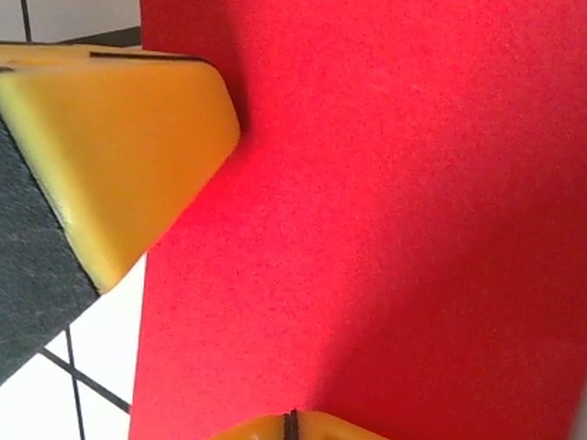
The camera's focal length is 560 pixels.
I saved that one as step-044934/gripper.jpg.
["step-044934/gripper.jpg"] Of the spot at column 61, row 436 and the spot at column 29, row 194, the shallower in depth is the spot at column 29, row 194.
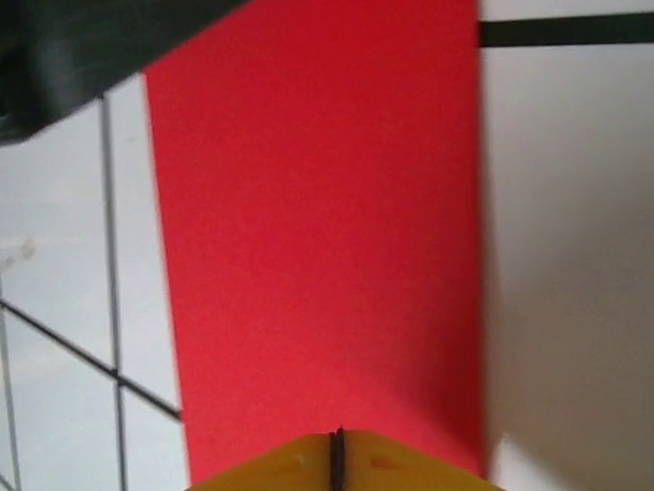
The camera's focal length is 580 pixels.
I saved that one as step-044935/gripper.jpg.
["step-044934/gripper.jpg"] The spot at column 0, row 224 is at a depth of 79 millimeters.
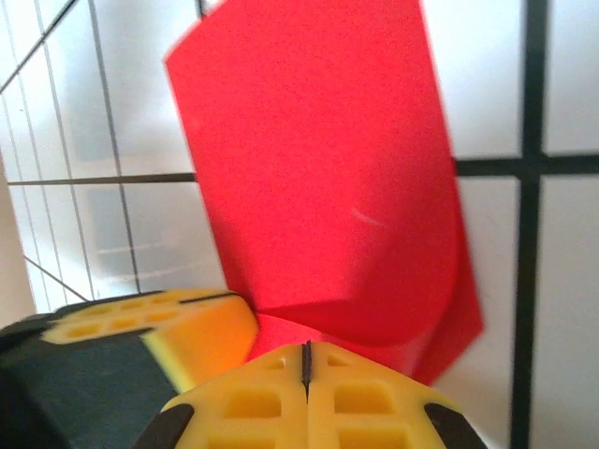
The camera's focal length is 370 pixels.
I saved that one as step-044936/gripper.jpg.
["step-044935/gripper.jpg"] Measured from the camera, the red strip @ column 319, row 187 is 117 millimeters away.
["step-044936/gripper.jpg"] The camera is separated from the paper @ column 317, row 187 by 103 millimeters.
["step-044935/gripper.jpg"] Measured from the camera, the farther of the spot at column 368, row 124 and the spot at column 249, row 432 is the spot at column 249, row 432.
